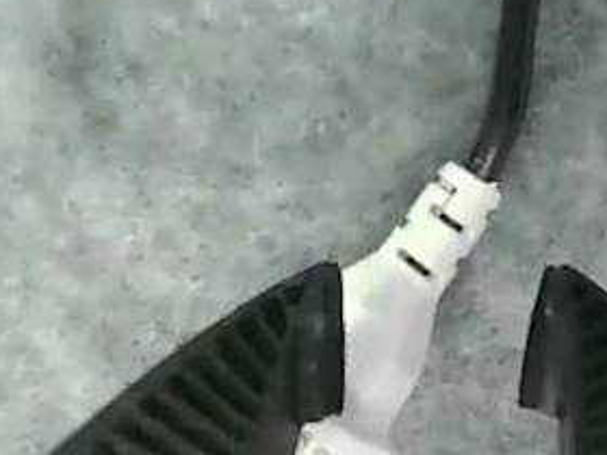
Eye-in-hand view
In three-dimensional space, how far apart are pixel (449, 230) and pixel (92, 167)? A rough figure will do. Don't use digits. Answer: Five centimetres.
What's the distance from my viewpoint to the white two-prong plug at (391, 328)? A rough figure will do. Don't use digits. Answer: Thirteen centimetres.
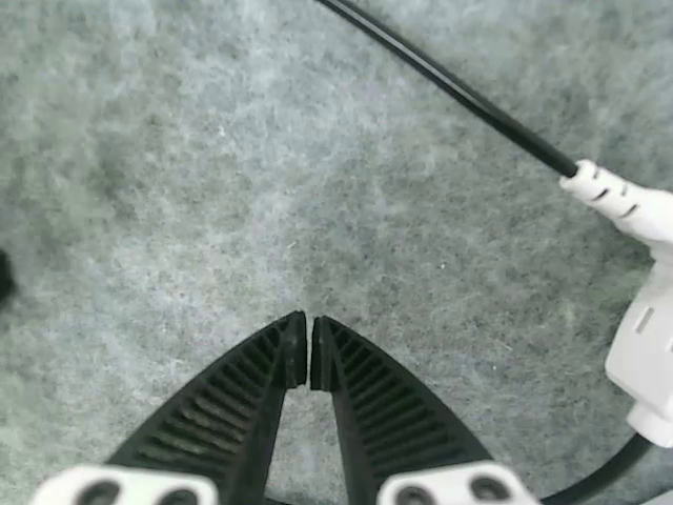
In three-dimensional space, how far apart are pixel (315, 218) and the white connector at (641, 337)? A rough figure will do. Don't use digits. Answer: Nine centimetres.
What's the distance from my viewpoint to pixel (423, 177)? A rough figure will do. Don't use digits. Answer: Twelve centimetres.
